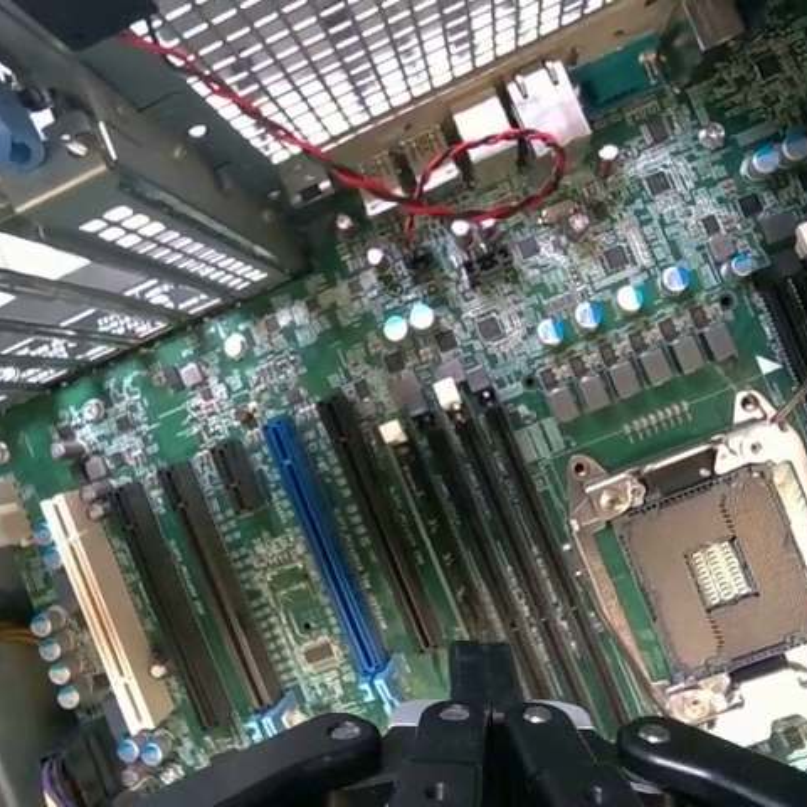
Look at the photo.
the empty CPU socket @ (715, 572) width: 5.0 centimetres
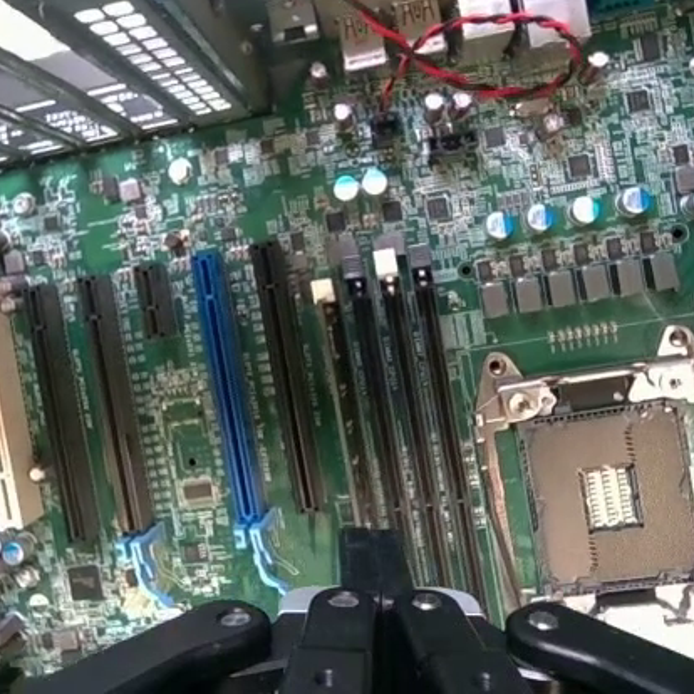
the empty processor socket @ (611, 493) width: 4.9 centimetres
